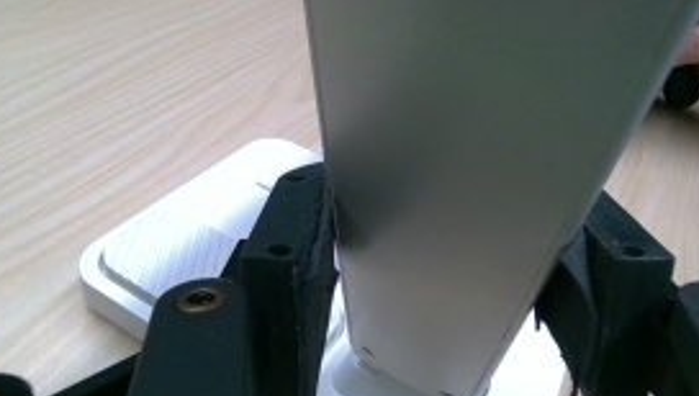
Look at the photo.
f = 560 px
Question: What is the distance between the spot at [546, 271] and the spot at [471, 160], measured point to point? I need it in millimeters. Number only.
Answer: 23

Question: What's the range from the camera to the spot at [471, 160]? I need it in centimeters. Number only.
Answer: 6.9

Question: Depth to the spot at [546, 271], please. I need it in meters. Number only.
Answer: 0.079

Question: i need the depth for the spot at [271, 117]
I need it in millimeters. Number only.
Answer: 324

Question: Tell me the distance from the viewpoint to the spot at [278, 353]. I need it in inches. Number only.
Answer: 3.2

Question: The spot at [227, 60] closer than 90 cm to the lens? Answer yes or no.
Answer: yes

